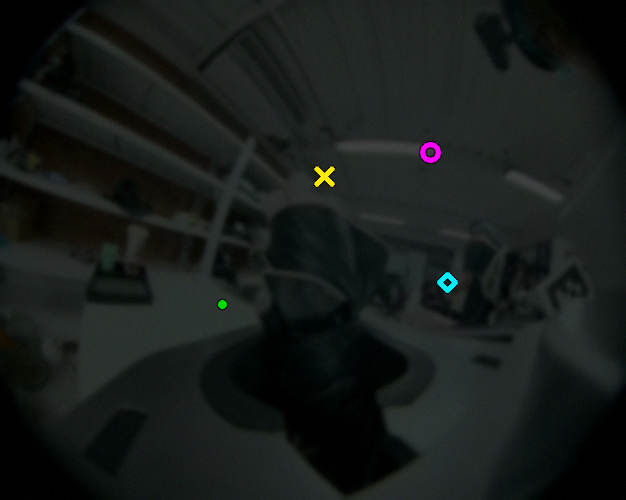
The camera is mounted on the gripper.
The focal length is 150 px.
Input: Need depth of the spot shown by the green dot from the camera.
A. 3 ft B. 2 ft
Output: B
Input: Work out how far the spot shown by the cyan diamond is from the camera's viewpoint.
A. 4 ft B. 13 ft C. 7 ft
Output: B
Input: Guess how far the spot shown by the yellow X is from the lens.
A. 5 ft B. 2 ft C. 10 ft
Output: C
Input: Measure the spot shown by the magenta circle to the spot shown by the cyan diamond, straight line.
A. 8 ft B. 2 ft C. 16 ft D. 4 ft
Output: C
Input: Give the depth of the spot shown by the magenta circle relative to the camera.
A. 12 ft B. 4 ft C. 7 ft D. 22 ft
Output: B
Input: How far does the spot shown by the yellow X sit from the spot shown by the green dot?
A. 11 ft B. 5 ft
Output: A
